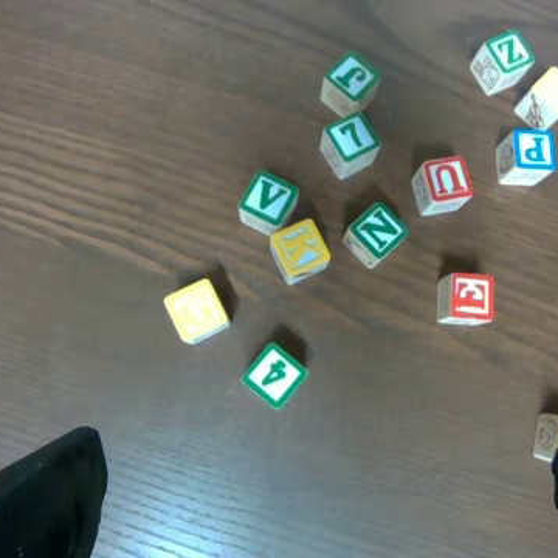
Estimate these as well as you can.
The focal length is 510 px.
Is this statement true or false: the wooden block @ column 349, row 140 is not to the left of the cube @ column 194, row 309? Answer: true
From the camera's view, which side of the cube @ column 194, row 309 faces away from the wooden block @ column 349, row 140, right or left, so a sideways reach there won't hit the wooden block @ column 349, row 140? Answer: left
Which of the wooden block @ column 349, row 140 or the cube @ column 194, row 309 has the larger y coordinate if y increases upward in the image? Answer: the wooden block
